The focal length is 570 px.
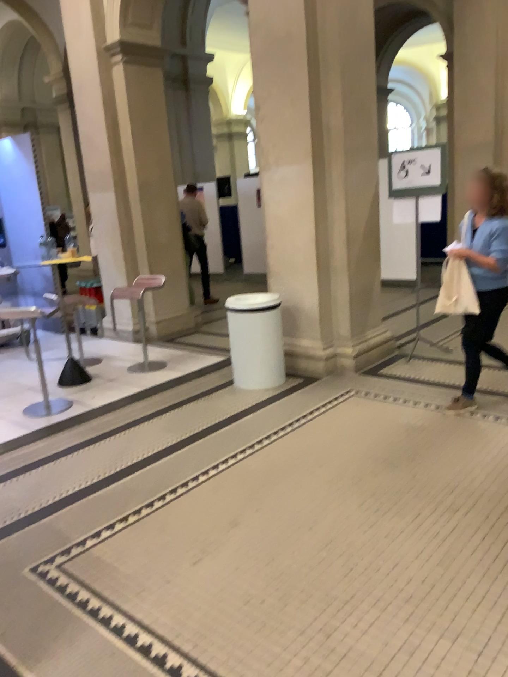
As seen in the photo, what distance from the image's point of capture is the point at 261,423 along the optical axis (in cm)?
391

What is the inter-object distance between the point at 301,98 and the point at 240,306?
1698mm

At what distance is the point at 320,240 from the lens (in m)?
4.65

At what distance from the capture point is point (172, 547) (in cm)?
256

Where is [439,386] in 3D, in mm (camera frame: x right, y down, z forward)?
(1424, 384, 4371)

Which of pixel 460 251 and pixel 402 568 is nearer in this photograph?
pixel 402 568

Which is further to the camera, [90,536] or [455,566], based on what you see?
[90,536]

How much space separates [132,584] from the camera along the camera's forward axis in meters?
2.33

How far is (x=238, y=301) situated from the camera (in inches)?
180

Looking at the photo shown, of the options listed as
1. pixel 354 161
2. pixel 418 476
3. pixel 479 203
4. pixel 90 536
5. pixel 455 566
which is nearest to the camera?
pixel 455 566

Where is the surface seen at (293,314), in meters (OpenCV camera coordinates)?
(0.34, -0.19, 4.96)

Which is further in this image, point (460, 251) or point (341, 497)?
point (460, 251)

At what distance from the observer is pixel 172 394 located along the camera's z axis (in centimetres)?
468

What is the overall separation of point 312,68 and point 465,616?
12.7 feet

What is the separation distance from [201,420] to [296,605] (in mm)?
2038

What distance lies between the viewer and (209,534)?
2.64 metres

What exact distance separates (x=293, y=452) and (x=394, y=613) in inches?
56.0

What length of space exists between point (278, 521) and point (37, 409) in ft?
8.21

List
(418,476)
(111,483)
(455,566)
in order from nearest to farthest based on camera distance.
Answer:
(455,566) < (418,476) < (111,483)

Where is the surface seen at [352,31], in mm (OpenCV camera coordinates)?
(755, -2377, 4406)

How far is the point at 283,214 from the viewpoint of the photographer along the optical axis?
15.5 ft

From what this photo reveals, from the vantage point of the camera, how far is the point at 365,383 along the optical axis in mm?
4535

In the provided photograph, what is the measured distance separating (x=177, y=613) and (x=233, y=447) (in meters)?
1.48
